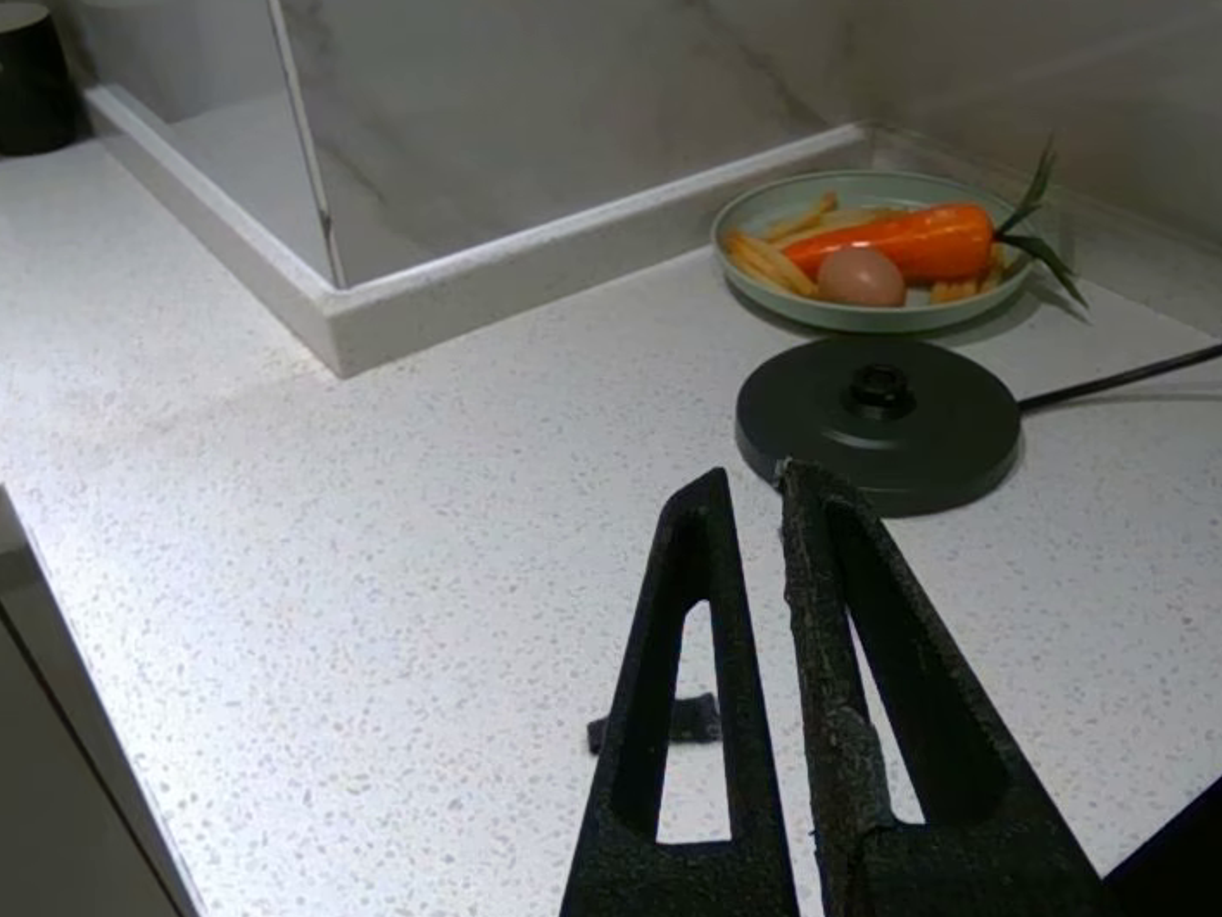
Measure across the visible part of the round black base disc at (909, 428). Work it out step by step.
Physical span ≈ 13.3 cm
Edges: (738, 421), (1019, 433)
Span in pixels = √((1019 − 738)² + (433 − 421)²) = 281 px
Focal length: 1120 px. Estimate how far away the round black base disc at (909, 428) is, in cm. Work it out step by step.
Depth = focal length × physical span / span in pixels = 1120 × 13.3 / 281 = 53.0 cm
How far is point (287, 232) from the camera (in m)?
0.623
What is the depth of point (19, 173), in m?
0.855
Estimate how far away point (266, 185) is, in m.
0.618
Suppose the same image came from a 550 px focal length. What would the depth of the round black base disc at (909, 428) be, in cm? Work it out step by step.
Depth = focal length × physical span / span in pixels = 550 × 13.3 / 281 = 26.0 cm
